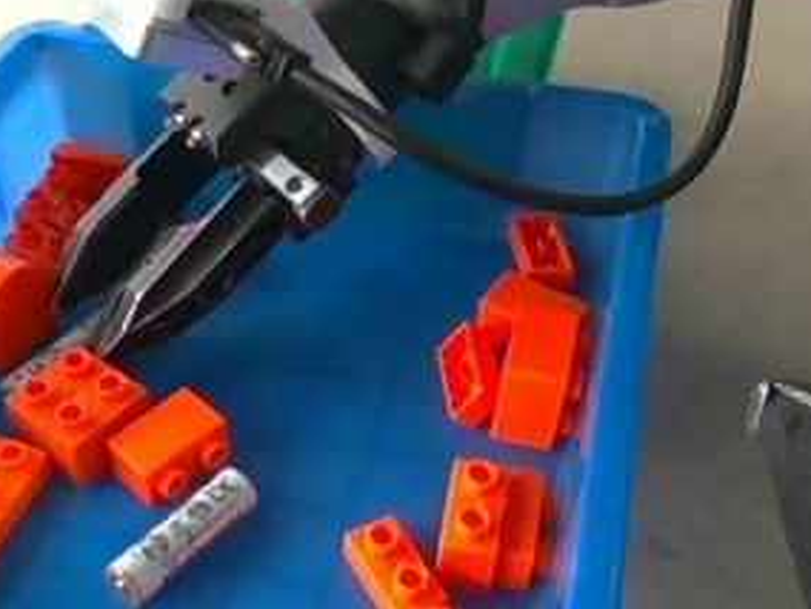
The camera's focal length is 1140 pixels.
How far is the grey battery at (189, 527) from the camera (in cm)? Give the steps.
Real span ≈ 4.5 cm
Edge pixels: (115, 593), (246, 478)
Span in the image = √((246 − 115)² + (593 − 478)²) = 174 px
Distance = focal length × real span / span in the image = 1140 × 4.5 / 174 = 29.5 cm
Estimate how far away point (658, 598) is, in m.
0.289
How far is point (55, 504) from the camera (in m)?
0.315
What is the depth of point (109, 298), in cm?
35.9
